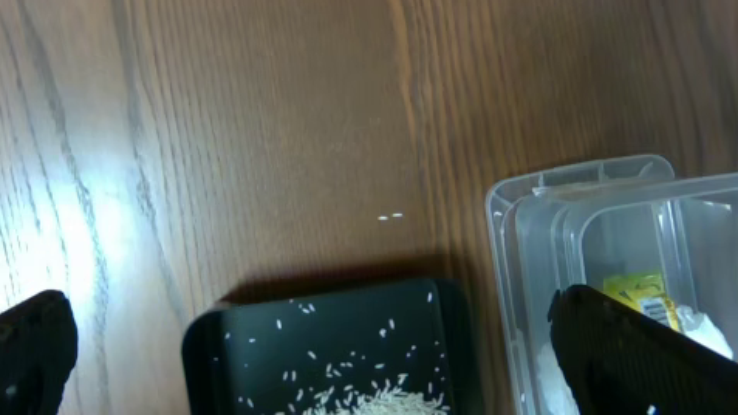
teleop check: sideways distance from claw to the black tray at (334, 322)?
1.9 centimeters to the right.
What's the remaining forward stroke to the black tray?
About 19.5 centimeters.
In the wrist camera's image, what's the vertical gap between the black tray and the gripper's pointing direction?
20.7 centimeters down.
